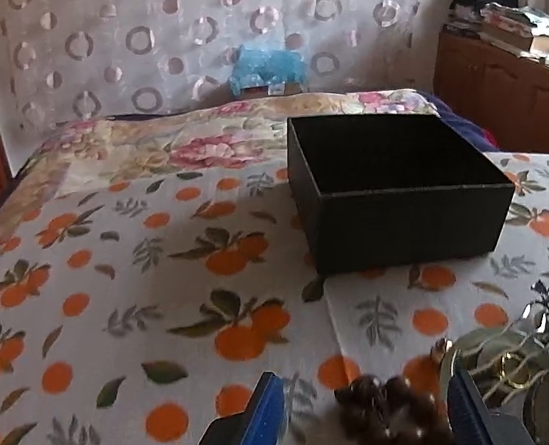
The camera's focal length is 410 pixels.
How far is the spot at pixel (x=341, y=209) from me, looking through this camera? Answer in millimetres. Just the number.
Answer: 214
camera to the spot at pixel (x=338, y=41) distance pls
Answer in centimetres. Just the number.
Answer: 198.3
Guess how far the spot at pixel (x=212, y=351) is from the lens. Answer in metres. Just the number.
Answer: 0.201
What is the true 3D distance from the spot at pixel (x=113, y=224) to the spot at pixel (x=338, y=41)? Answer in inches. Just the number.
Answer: 77.8
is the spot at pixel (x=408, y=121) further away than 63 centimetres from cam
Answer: Nope
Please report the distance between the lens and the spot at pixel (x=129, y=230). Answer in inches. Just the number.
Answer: 11.8
